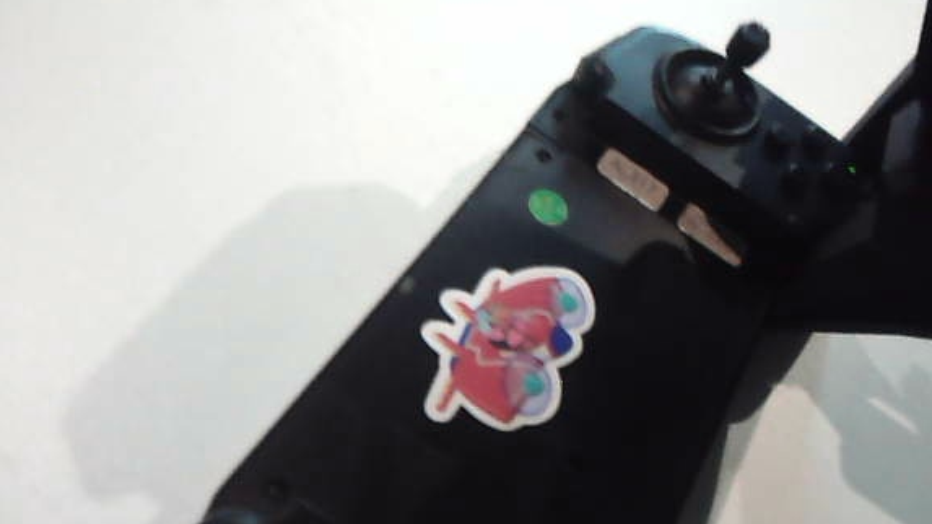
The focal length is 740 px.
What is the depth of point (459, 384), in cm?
16.2
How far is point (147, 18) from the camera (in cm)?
19.9
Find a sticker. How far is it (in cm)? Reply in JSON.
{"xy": [514, 331], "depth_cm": 17.1}
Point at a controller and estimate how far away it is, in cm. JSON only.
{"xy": [485, 467], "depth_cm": 15.5}
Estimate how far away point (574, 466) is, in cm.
16.3
